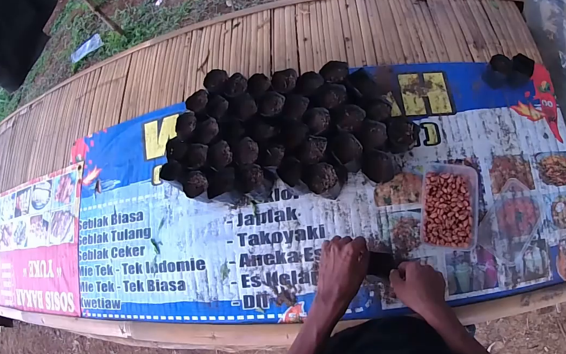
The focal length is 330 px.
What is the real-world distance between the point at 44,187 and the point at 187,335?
2.588ft

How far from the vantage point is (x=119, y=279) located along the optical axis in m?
0.782

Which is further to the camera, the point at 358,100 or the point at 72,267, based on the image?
the point at 72,267

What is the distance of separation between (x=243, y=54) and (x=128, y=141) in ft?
1.323

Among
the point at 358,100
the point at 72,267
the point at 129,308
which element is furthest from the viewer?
the point at 72,267

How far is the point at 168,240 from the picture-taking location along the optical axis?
76.8 cm

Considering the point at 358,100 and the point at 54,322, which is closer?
the point at 358,100

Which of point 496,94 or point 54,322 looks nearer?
point 496,94

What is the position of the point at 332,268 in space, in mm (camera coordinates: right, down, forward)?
(77, 145, 505)

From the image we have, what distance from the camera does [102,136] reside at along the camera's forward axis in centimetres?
93.3

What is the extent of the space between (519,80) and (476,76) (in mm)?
111

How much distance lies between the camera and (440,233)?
23.11 inches

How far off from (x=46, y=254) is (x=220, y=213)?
707mm

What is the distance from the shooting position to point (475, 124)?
2.146 ft

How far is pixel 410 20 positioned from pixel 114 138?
2.954 ft

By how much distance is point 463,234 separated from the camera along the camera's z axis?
57.0cm

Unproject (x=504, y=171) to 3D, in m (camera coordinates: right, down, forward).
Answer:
(0.480, -0.023, 0.609)

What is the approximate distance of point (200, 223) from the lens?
29.61 inches

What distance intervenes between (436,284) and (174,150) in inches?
24.50

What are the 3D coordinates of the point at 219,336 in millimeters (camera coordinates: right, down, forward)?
(-156, 352, 679)

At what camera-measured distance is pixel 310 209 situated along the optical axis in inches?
27.38

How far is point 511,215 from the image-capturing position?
1.905ft

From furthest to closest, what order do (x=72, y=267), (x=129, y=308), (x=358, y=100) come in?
(x=72, y=267), (x=129, y=308), (x=358, y=100)
